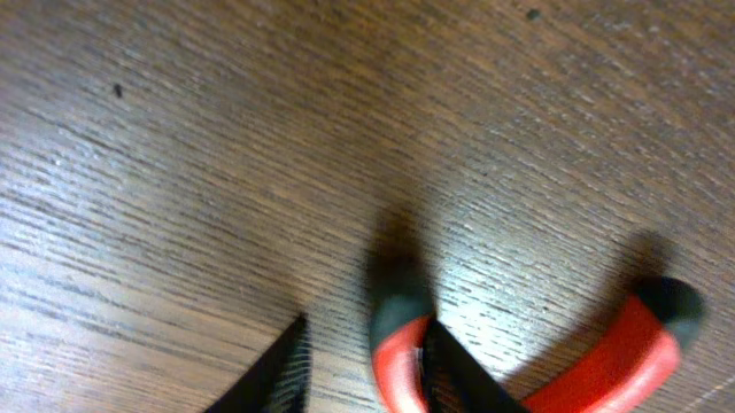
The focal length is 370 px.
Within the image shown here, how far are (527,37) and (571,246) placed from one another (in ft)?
0.156

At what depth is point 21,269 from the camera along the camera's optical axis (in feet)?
0.283

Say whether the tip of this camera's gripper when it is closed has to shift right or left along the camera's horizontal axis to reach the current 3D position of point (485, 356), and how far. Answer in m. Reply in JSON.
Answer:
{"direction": "right", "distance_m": 0.033}

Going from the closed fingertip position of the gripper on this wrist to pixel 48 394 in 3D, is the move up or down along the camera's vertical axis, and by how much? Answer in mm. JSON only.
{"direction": "down", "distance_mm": 21}

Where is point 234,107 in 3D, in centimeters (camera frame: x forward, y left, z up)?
(6.9, 2.5, 1.9)

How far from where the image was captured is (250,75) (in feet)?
0.217

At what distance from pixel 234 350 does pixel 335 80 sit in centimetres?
7.6

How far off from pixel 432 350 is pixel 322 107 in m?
0.056

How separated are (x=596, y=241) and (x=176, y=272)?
9.7 centimetres

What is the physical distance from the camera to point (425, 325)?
0.290 feet

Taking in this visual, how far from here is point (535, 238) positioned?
83mm

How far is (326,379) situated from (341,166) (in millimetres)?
66

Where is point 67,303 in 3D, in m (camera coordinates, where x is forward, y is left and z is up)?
(0.092, 0.075, -0.024)

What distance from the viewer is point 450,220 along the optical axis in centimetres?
8.1

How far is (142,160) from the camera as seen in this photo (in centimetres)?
7.3

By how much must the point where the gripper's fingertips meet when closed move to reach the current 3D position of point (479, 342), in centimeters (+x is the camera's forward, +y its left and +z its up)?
(0.4, -3.1, -0.2)

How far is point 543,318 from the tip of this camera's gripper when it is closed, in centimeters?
4.6

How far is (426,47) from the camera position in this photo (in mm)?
64

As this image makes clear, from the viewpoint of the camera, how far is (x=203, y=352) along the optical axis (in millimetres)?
101

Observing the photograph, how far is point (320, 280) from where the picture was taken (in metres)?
0.089

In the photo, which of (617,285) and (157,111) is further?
(617,285)

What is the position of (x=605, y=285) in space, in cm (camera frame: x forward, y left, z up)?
(9.1, -5.8, -1.9)

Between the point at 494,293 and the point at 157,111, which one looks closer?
the point at 157,111

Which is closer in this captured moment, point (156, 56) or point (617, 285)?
point (156, 56)
